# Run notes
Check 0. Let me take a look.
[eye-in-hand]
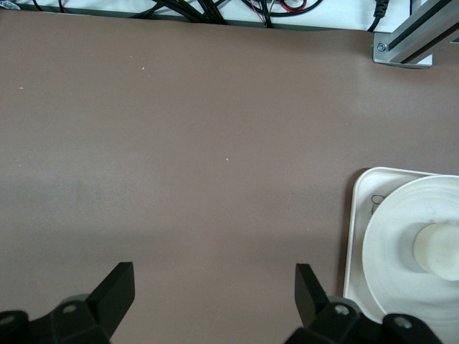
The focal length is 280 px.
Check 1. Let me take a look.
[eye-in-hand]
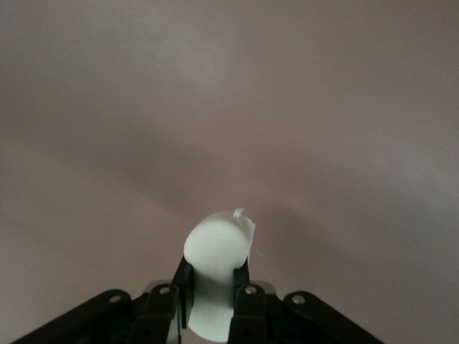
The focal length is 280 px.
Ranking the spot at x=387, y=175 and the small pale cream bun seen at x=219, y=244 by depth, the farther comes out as the spot at x=387, y=175.
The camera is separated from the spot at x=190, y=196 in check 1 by 27 centimetres.
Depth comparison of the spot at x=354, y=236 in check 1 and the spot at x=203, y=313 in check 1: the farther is the spot at x=354, y=236 in check 1.
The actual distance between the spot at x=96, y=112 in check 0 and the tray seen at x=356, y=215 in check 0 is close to 36 centimetres.
